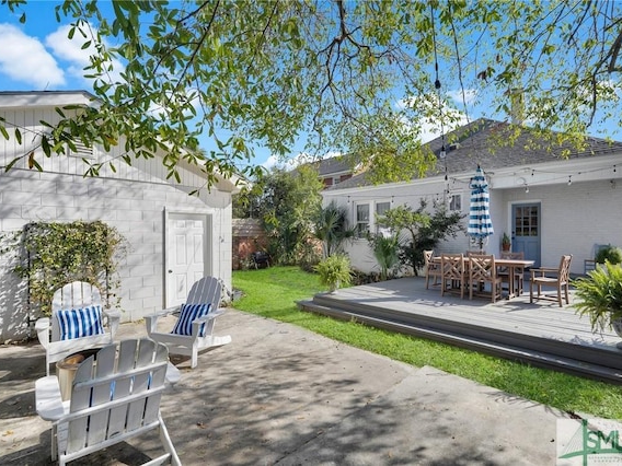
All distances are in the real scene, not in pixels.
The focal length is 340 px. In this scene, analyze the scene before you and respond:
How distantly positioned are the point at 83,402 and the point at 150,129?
209 cm

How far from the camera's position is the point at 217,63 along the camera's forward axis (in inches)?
165

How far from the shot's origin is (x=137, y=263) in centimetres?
738

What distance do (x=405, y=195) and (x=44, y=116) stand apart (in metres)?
10.5

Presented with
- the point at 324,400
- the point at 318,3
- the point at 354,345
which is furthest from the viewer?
the point at 354,345

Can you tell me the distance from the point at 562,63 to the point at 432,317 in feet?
15.4

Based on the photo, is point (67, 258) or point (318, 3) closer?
point (318, 3)

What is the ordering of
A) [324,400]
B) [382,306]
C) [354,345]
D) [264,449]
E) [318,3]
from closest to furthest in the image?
[264,449] < [324,400] < [318,3] < [354,345] < [382,306]

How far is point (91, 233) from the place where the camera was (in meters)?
6.64

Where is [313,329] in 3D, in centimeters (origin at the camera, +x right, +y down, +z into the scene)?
(6, 187, 656)

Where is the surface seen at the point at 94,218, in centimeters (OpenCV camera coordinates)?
(-427, -29, 684)

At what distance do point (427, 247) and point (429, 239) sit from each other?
332 mm

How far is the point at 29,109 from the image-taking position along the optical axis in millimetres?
6012

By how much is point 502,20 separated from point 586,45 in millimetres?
1292

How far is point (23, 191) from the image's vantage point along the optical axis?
607 centimetres

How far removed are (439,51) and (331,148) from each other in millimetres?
2280

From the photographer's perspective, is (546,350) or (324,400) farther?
(546,350)

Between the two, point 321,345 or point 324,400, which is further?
point 321,345

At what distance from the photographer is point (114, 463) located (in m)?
2.91

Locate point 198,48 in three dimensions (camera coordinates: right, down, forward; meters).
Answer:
(-0.90, -1.49, 2.76)

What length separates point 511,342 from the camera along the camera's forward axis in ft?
16.7

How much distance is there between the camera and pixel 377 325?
6608 millimetres

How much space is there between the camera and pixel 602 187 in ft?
30.6
